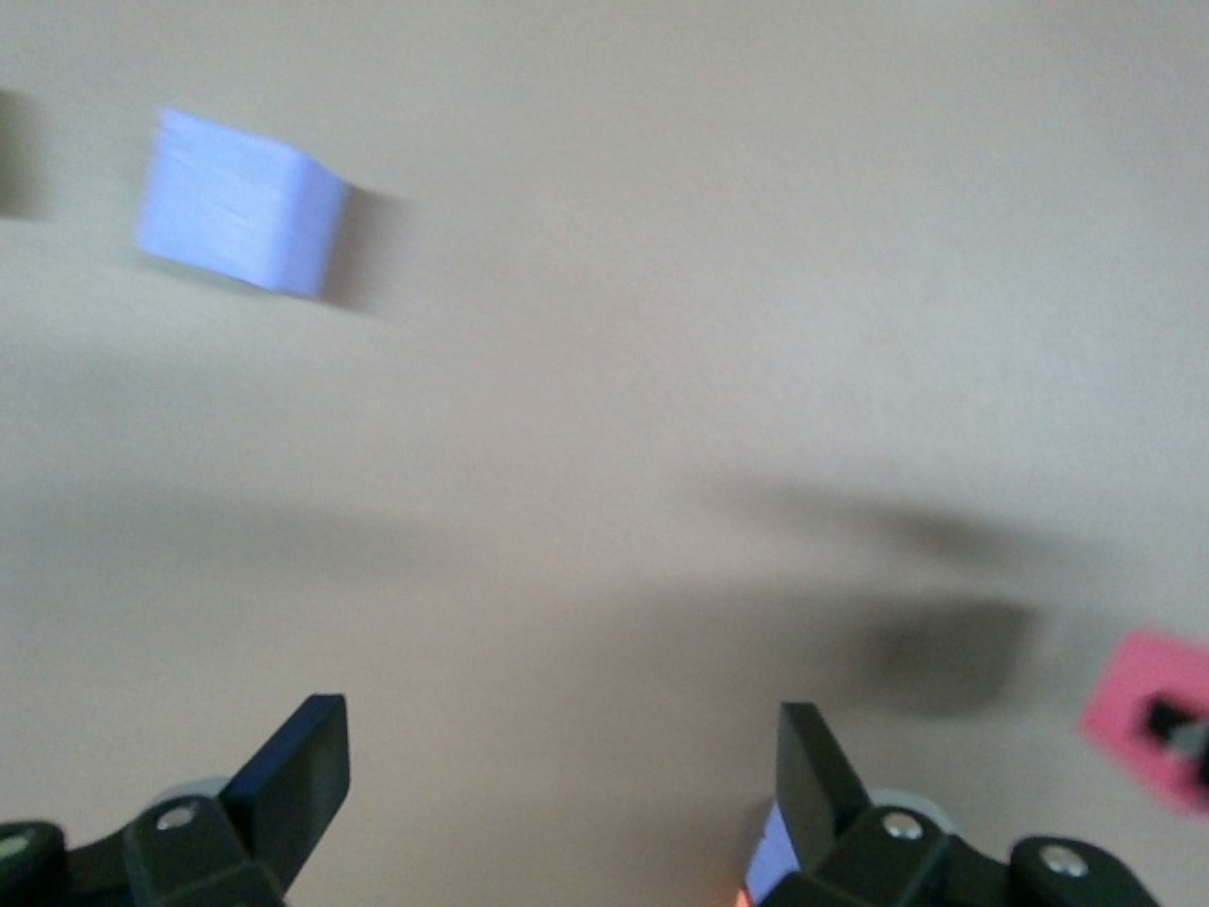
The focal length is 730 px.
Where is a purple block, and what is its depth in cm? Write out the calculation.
Position in the image: (237, 206)
Endpoints: (220, 272), (260, 137)
Size in the image = sqrt((260 - 220)^2 + (272 - 137)^2) = 141 px
Real size ≈ 6.2 cm
Depth = focal length * real size / size in the image = 730 * 6.2 / 141 = 32.1 cm
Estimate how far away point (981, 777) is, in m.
0.452
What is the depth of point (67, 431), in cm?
38.5
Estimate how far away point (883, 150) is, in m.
0.395
